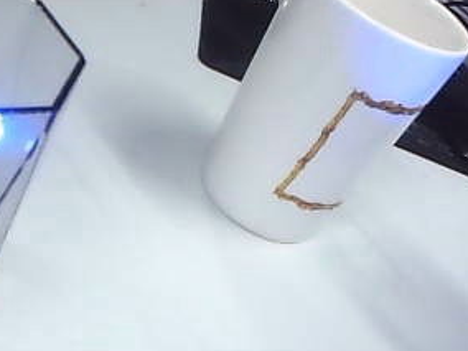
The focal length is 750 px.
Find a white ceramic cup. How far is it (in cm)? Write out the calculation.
Pixel: (333, 94)
Endpoints: (259, 45), (383, 149)
Size in the image = √((383 − 259)² + (149 − 45)²) = 162 px
Physical size ≈ 7.2 cm
Distance = focal length × physical size ÷ size in the image = 750 × 7.2 ÷ 162 = 33.3 cm
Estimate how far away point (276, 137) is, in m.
0.334
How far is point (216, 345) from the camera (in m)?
0.300
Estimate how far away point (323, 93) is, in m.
0.313
